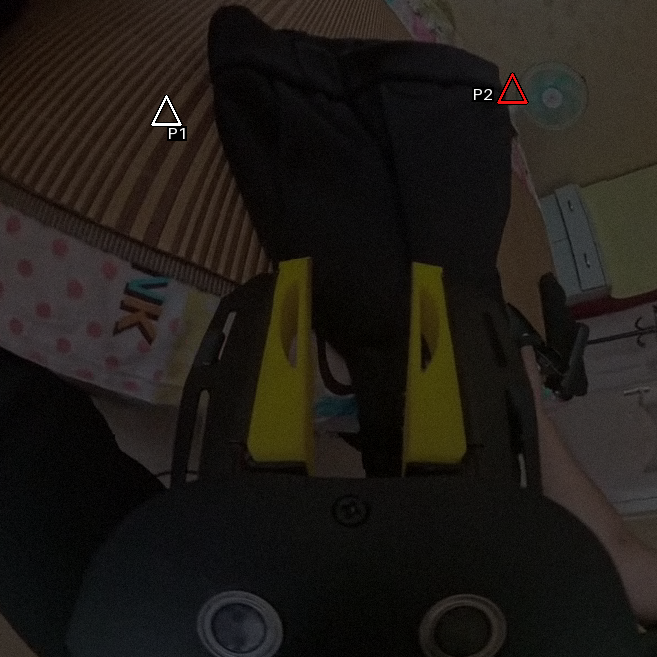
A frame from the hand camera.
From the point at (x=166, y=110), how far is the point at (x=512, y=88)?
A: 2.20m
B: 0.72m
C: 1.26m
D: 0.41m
A
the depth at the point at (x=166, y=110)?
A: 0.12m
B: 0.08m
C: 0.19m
C
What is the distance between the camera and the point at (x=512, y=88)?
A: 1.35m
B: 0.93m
A
